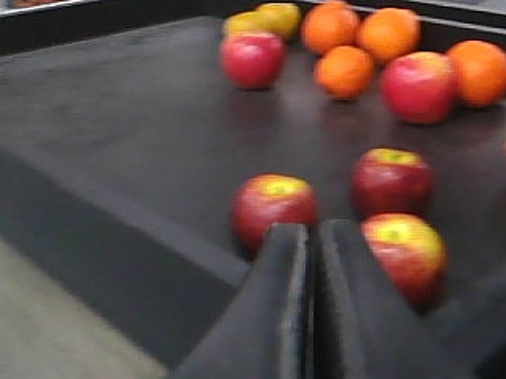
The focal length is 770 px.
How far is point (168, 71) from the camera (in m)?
1.280
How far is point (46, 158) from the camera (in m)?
0.763
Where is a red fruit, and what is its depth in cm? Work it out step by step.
Position in the image: (392, 180)
Edge pixels: (353, 183), (433, 183)
Apparent size = 433 - 353 = 80 px
Real size: about 7.2 cm
Distance = focal length * real size / apparent size = 770 * 7.2 / 80 = 69.3 cm
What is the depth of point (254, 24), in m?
1.342
